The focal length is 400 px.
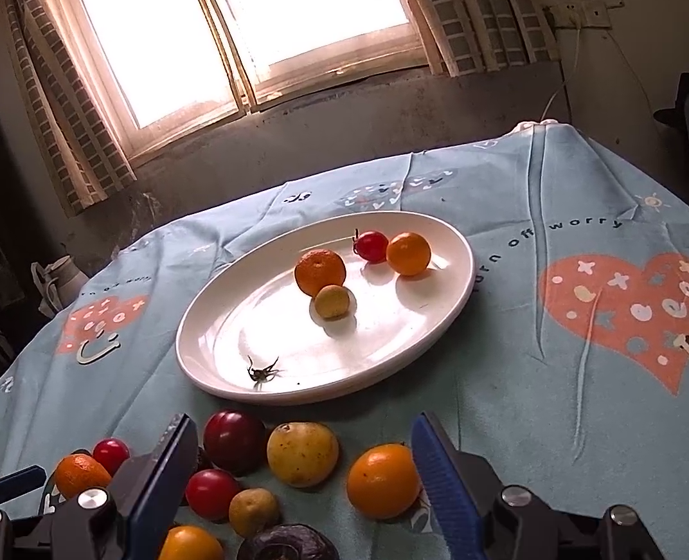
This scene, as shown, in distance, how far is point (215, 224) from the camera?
2.157 ft

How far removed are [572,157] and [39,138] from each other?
56.62 inches

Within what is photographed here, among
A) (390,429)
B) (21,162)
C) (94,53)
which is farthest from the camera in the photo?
(21,162)

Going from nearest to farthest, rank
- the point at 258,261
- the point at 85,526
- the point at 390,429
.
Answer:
the point at 85,526
the point at 390,429
the point at 258,261

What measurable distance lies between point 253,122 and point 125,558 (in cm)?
121.8

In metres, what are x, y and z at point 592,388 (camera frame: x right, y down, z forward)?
(0.140, 0.056, 0.183)

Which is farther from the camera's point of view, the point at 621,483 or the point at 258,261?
the point at 258,261

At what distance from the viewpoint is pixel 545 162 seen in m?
0.44

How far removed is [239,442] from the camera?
0.21 meters

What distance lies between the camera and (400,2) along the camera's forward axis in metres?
0.90

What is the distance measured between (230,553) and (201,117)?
121.5cm

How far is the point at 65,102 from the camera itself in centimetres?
98.8

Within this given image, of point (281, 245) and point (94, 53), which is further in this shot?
point (94, 53)

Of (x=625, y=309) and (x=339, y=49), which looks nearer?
(x=625, y=309)

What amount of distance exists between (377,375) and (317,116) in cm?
102.9

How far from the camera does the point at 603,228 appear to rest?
29.7 centimetres

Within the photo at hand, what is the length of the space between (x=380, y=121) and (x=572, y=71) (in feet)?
1.98

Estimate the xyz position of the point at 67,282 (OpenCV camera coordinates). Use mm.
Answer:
(-822, -11, 972)

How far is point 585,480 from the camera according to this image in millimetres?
144

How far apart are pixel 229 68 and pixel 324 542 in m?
1.18

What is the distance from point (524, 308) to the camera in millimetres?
256

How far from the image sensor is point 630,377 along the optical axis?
177mm

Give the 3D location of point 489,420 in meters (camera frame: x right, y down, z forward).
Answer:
(0.080, 0.074, 0.196)
